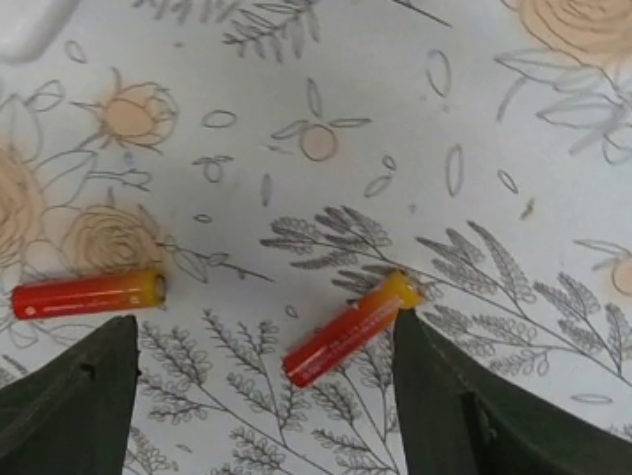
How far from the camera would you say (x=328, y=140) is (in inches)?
6.94

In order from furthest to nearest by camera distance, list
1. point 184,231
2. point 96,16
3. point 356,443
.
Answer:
point 356,443, point 184,231, point 96,16

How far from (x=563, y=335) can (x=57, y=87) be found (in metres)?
0.15

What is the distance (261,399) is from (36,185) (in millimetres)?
89

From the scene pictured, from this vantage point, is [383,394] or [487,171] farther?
[383,394]

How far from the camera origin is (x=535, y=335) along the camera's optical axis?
194 millimetres

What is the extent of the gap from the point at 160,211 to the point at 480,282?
88 millimetres

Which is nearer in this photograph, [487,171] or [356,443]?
[487,171]

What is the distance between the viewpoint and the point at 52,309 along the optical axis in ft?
0.62

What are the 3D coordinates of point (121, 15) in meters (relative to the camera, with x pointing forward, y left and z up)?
(0.167, 0.048, 0.054)

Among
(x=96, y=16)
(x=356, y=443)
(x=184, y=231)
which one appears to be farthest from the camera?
(x=356, y=443)

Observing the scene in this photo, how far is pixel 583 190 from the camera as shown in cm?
17.8

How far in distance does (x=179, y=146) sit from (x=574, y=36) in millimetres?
99

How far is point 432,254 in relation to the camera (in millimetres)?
186

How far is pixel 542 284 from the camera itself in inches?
7.40

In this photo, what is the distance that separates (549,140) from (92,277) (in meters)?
0.12

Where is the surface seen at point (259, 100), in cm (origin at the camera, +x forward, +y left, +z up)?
(17.3, 1.4, 3.4)

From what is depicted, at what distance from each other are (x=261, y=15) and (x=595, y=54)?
0.258 feet

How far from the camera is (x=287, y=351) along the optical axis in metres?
0.20

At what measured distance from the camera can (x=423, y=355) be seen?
12.0cm

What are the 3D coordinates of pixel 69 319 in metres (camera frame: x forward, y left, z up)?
(0.200, 0.073, -0.024)

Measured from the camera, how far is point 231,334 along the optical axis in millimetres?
199

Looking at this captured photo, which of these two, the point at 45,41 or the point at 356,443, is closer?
the point at 45,41
